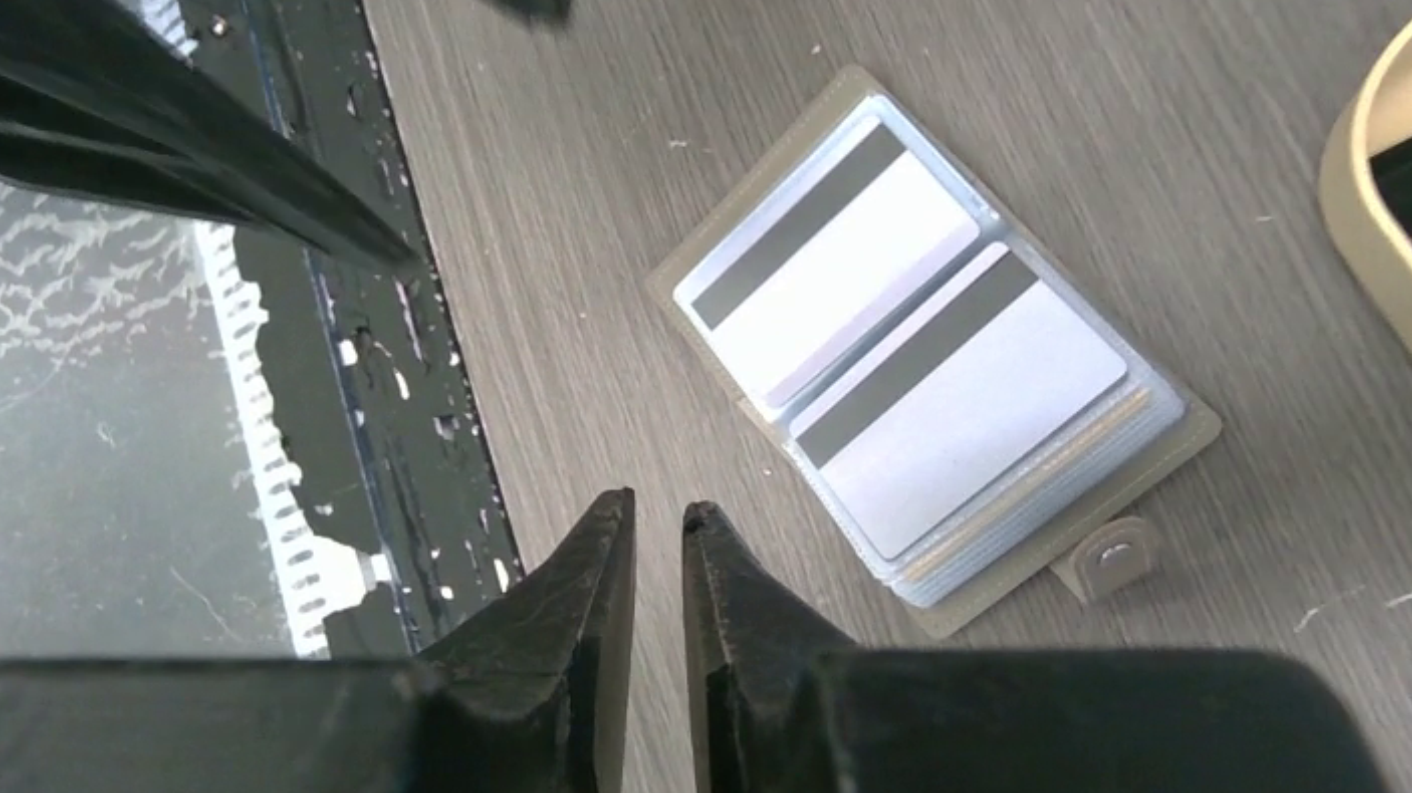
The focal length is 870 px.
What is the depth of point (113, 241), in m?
0.44
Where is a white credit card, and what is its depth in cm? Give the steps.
Pixel: (993, 364)
Edges: (836, 497), (1066, 303)
Size in the image = √((1066 − 836)² + (497 − 303)²) = 301 px
True size ≈ 8.6 cm
Distance = focal length × true size / size in the image = 870 × 8.6 / 301 = 24.9 cm
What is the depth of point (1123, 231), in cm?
25.2
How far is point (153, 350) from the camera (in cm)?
42.9
